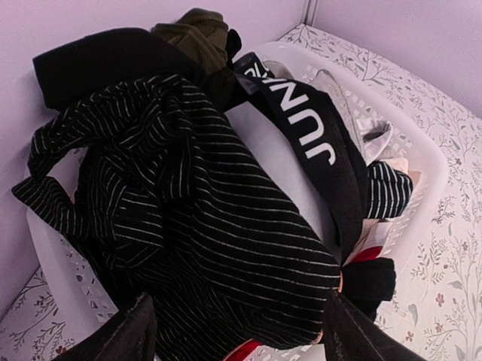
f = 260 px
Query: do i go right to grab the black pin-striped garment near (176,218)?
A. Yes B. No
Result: B
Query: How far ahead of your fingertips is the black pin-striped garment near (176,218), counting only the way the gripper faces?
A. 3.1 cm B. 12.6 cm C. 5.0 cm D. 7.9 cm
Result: C
